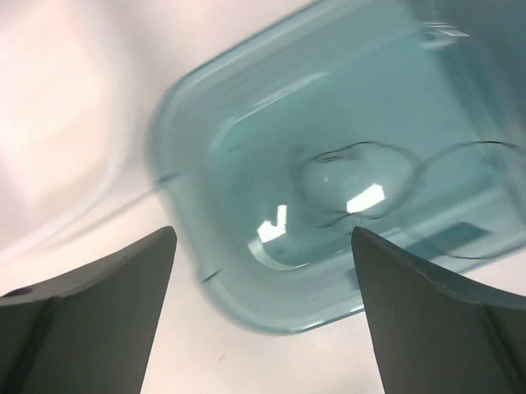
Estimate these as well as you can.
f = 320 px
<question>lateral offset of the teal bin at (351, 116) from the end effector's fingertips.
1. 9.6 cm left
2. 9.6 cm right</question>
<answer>2.</answer>
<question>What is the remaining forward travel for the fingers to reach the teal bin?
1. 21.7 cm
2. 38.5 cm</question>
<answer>1.</answer>
